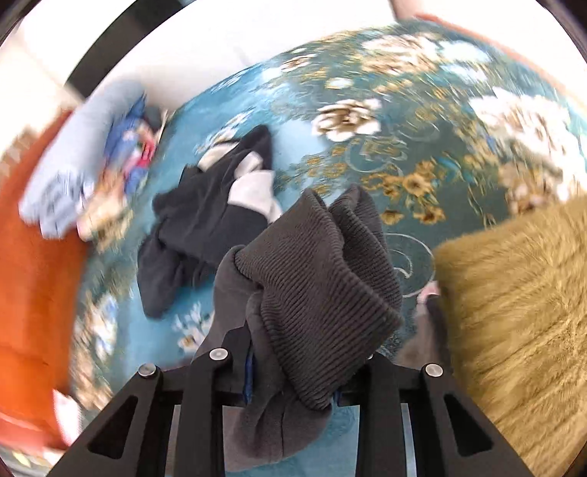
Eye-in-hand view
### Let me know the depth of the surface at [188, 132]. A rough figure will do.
Somewhere near 32 inches.

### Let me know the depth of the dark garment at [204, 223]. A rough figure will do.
Somewhere near 14 inches.

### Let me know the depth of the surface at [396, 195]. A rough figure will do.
Somewhere near 12 inches.

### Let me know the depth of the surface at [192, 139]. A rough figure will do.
Somewhere near 29 inches.

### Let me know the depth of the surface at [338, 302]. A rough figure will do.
Somewhere near 3 inches.

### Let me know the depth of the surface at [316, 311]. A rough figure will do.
Somewhere near 3 inches.

